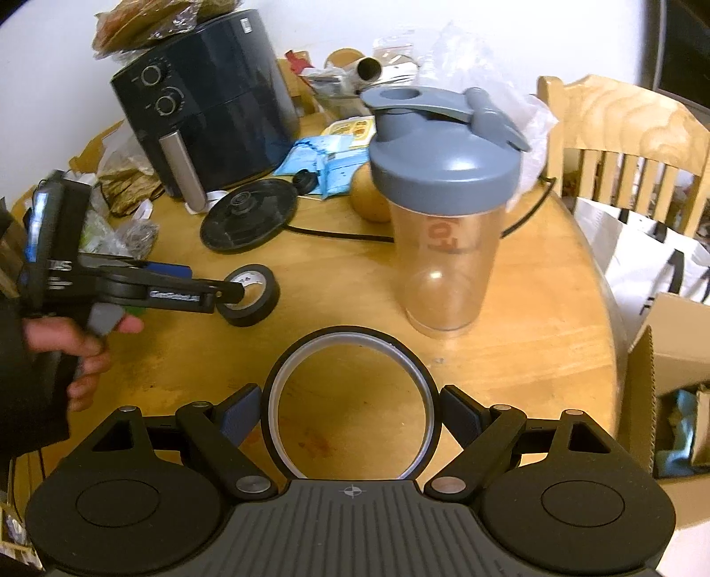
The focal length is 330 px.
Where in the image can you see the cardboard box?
[666, 355]

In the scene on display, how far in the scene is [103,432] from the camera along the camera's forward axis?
0.064 m

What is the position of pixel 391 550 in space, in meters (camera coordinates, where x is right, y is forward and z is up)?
(0.005, 0.041, -0.037)

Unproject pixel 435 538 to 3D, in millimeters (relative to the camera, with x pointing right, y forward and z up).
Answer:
(12, 43, -36)

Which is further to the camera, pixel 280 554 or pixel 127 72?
pixel 127 72

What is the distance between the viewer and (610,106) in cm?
23.6

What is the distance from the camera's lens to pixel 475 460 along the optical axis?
0.215 ft

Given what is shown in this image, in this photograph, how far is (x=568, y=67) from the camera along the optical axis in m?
0.371

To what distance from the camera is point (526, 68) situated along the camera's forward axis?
1.249 ft

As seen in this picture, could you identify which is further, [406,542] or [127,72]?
[127,72]

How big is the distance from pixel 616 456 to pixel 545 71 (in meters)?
0.599

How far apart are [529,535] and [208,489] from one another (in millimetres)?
58

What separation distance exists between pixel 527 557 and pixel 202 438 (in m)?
0.073

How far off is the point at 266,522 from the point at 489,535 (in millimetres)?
37

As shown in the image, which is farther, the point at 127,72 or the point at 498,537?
the point at 127,72

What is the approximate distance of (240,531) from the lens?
4.3cm

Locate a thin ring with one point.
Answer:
(352, 399)

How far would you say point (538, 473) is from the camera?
2.20 inches

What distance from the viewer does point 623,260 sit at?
0.315 m
